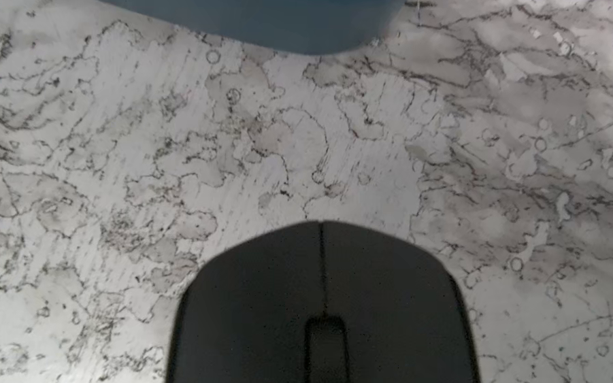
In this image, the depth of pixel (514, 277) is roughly 17.7 centimetres.
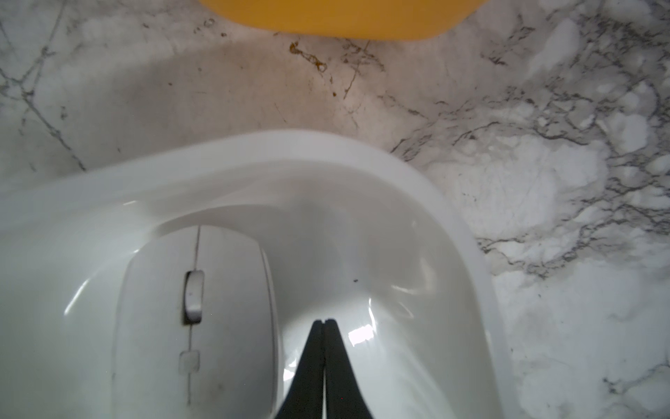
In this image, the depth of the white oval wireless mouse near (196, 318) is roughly 8.4 centimetres.
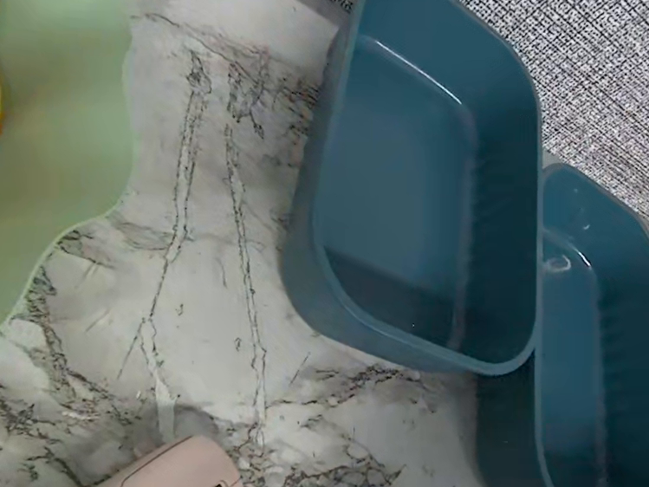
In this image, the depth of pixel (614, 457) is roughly 41.9 centimetres.
